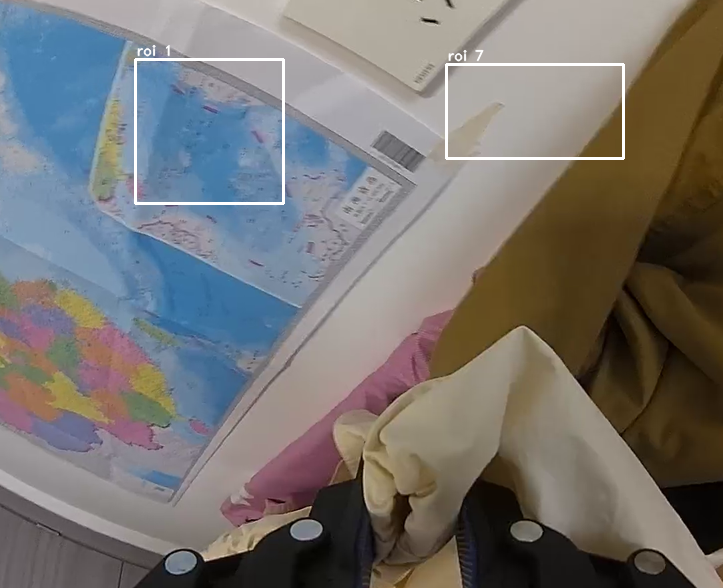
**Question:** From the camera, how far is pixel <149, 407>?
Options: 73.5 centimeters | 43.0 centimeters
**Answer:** 43.0 centimeters

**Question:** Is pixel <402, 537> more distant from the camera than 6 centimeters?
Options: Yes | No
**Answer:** Yes

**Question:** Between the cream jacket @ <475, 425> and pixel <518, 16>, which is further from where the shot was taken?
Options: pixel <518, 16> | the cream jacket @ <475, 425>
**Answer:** pixel <518, 16>

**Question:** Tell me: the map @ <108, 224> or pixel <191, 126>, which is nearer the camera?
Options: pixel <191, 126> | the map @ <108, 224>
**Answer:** pixel <191, 126>

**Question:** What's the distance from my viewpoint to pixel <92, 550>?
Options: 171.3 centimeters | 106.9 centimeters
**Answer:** 106.9 centimeters

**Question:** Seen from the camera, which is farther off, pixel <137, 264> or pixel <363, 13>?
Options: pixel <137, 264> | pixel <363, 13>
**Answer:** pixel <137, 264>

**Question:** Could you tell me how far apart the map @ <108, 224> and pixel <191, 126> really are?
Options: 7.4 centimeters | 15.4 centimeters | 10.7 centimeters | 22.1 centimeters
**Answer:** 10.7 centimeters

